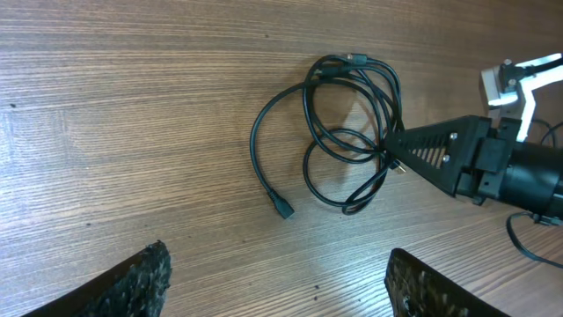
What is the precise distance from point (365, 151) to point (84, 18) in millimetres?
324

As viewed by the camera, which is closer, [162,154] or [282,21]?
[162,154]

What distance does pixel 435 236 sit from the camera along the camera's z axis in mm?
446

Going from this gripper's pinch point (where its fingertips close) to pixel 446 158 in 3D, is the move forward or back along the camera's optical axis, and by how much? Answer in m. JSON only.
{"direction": "forward", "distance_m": 0.150}

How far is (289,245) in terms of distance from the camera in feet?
1.115

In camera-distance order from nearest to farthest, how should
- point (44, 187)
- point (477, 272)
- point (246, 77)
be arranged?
point (44, 187), point (246, 77), point (477, 272)

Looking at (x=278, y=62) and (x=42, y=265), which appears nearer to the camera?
(x=42, y=265)

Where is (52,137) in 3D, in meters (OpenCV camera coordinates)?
(-0.196, -0.018, 0.240)

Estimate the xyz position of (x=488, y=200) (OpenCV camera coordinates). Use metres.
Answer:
(0.367, 0.073, 0.502)

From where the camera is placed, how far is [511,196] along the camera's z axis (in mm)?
228

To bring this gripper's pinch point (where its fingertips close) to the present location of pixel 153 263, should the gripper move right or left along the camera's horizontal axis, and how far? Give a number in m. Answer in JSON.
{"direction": "left", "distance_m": 0.036}

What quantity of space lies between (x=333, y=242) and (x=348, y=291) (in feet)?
0.244

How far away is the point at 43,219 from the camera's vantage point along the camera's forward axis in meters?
0.241

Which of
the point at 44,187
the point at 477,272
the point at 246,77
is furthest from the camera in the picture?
the point at 477,272

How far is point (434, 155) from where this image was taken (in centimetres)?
26.9

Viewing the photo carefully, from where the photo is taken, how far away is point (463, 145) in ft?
0.768

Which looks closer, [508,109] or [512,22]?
[508,109]

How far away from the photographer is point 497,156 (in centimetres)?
21.7

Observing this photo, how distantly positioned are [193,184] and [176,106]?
0.262 feet

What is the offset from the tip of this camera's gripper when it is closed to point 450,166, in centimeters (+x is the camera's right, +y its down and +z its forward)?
(14.3, -2.7, 14.4)

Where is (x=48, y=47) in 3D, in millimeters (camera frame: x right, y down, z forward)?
(-196, -93, 236)

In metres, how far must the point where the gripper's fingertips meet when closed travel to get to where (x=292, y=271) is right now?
0.269

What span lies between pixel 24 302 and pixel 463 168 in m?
0.384

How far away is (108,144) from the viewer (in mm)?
258

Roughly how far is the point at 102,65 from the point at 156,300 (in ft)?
0.796

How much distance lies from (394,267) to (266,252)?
9.98 inches

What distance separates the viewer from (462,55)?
0.450 metres
